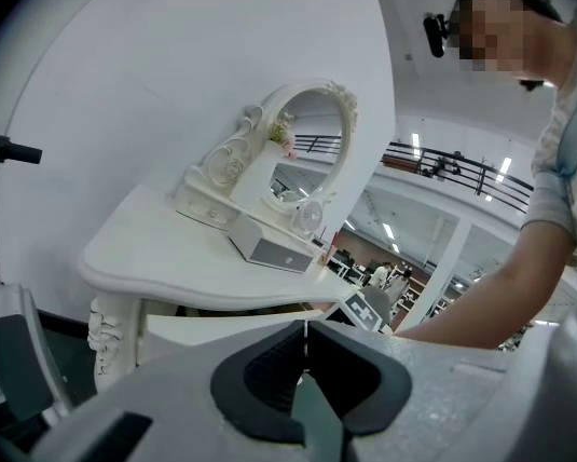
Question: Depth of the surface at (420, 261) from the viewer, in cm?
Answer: 402.7

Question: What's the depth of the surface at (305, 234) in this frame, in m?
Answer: 0.770

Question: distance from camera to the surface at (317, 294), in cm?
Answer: 44.4

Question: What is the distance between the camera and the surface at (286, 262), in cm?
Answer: 46.2

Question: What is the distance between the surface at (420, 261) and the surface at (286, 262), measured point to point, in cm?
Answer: 544.7

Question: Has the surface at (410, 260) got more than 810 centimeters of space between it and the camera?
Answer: No

